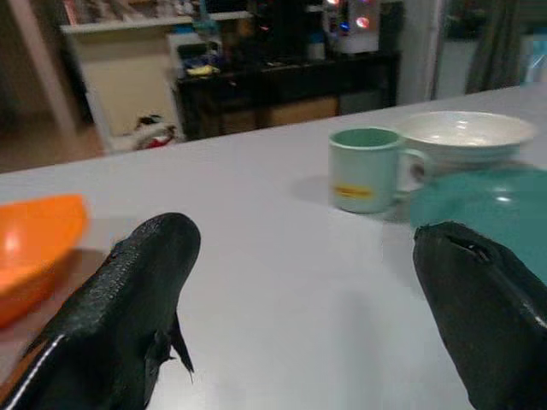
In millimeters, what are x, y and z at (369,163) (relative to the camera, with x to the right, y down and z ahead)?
(96, -42, 358)

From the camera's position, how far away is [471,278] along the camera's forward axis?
0.075 m

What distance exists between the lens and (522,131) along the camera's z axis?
410 mm

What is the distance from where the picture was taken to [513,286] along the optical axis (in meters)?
0.066

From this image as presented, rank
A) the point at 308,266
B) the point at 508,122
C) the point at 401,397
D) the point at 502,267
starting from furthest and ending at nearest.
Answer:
the point at 508,122
the point at 308,266
the point at 401,397
the point at 502,267

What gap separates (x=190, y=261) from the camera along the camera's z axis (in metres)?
0.096

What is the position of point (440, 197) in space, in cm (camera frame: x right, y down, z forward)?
(16.7, -0.7, 35.2)

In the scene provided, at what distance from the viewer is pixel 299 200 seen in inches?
16.88

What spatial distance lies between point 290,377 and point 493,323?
0.586 ft

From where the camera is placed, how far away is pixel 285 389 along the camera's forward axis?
21.4 cm

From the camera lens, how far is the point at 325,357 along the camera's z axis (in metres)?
0.231

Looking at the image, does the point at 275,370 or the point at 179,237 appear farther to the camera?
the point at 275,370

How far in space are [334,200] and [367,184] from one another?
0.163 feet

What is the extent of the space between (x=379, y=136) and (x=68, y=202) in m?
0.340

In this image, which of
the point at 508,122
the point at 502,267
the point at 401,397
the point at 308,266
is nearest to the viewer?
the point at 502,267

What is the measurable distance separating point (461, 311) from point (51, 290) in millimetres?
322

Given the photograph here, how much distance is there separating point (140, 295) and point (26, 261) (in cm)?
34.9

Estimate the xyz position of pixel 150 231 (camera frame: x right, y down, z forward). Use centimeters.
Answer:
(-2.9, 0.6, 8.2)

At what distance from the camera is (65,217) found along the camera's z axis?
0.344m

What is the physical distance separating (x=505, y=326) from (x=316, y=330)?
19.9 cm

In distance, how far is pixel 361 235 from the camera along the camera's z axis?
352 mm

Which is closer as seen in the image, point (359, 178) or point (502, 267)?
point (502, 267)
